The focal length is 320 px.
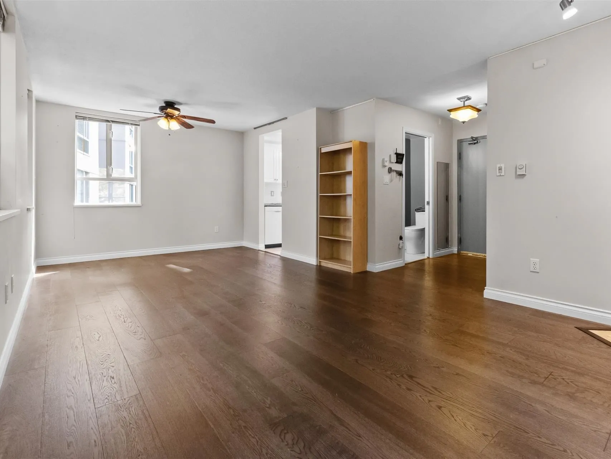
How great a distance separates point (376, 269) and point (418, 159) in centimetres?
356

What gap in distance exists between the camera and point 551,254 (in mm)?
2924

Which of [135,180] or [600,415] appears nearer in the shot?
[600,415]

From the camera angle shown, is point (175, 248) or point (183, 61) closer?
point (183, 61)

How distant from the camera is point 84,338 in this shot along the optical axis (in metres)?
2.41

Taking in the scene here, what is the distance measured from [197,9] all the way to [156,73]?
1.55m

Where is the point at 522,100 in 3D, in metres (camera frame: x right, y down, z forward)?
(2.07, -1.22, 3.06)

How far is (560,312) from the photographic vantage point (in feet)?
9.42

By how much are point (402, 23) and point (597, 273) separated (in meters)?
2.63

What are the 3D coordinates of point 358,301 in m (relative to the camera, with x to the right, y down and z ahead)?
(0.53, 0.73, 3.26)

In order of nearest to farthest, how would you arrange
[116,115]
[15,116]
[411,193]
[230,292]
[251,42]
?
[15,116], [251,42], [230,292], [116,115], [411,193]

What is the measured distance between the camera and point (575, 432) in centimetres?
138

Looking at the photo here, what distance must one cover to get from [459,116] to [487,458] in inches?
170

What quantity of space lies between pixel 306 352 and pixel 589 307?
246 cm

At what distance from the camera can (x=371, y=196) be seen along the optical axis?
15.7 feet

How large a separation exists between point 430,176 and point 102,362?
5368 millimetres

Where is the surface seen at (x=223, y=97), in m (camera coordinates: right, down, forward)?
(-1.18, -1.89, 4.69)

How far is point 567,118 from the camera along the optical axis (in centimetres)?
279

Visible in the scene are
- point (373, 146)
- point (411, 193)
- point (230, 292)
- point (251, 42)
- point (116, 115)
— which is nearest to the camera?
point (251, 42)

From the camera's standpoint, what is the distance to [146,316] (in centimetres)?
285

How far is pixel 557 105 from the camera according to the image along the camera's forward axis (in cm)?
285

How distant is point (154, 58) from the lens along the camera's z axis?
340cm

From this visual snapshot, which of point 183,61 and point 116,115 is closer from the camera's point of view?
point 183,61
